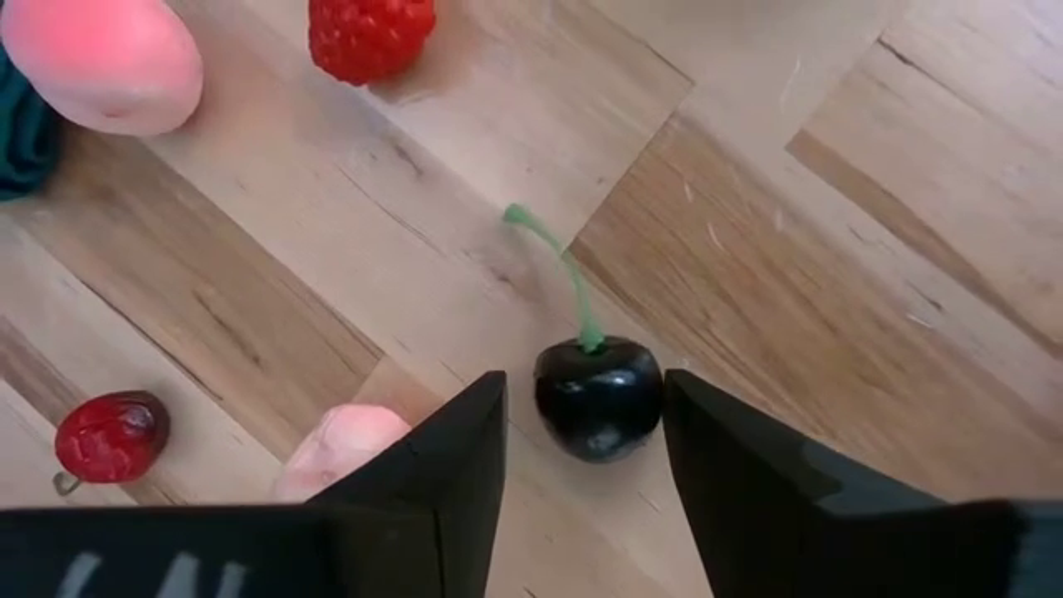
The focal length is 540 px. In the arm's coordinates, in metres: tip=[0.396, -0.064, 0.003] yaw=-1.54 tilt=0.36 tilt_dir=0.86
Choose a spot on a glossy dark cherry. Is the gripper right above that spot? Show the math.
Glossy dark cherry: pixel (597, 396)
Where the gripper would land: (593, 391)
Gap right in the picture ≈ 0.001 m
Gap up in the picture ≈ 0.000 m
Picture right, in the arm's axes = (cos(yaw), sin(yaw)) = (cos(-1.54), sin(-1.54)) = (0.031, -1.000)
Picture up, in the arm's axes = (-sin(yaw), cos(yaw)) = (1.000, 0.031)
Move = gap right * picture right + gap up * picture up = 0.001 * (0.031, -1.000) + 0.000 * (1.000, 0.031) = (0.000, -0.001) m
Target = tip + move = (0.396, -0.064) + (0.000, -0.001) = (0.396, -0.065) m
Distance to move = sqrt(0.000^2 + (-0.001)^2) = 0.001 m
Lined up (within 0.02 m)? 0.001 < 0.02, so yes
